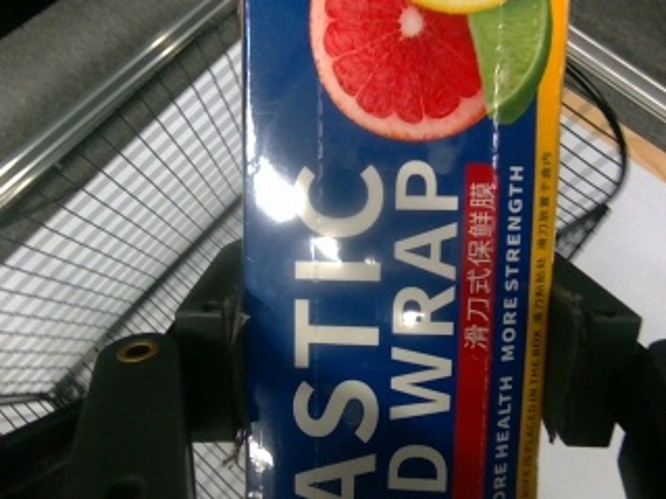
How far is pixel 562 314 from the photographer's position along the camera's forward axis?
6.4 centimetres

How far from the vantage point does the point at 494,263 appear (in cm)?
6.3

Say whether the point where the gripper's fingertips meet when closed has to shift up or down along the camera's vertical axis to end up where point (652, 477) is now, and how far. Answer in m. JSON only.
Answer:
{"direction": "down", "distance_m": 0.023}

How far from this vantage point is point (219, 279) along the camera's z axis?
68mm

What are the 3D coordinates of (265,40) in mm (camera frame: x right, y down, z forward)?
(-9, -28, 60)

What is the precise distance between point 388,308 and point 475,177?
0.071 ft

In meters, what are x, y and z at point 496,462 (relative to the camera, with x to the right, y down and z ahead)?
(0.024, 0.032, 0.066)

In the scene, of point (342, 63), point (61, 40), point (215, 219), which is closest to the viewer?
point (342, 63)

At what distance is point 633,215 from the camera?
0.347m

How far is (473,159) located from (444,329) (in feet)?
0.079

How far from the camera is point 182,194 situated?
36.1 centimetres

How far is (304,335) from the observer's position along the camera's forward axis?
0.065 meters

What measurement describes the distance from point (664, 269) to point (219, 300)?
1.253ft

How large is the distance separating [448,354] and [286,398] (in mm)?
24

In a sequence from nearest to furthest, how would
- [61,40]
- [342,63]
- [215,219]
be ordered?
[342,63]
[215,219]
[61,40]

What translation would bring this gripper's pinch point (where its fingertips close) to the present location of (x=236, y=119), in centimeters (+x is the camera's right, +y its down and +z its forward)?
(-9.0, -11.4, 26.2)

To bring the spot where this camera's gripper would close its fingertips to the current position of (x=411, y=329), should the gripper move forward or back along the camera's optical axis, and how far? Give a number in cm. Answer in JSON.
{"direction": "back", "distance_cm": 4.8}

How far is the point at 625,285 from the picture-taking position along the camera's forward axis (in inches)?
13.16

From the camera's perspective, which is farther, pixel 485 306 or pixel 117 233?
pixel 117 233

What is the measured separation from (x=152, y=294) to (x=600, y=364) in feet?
1.081

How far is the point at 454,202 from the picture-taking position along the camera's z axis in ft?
0.202

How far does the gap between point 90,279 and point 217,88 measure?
0.186m

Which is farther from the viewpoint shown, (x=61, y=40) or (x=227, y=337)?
(x=61, y=40)

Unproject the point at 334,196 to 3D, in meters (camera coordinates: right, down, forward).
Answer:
(0.000, -0.007, 0.062)

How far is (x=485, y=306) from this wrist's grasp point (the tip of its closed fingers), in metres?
0.050

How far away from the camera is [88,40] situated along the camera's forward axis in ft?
3.529

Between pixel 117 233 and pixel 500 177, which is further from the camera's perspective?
pixel 117 233
